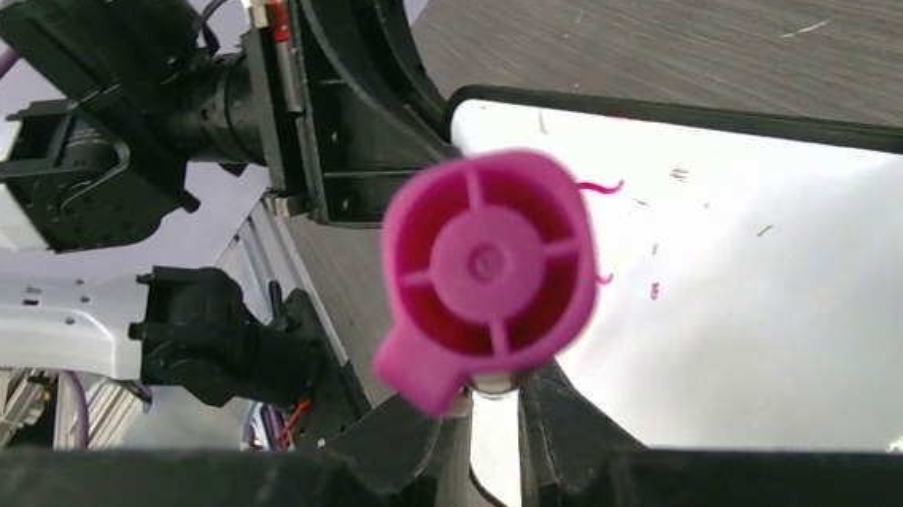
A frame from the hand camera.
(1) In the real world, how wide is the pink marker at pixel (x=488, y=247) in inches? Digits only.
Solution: 0.9
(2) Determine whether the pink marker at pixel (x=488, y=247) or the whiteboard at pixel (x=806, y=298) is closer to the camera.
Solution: pink marker
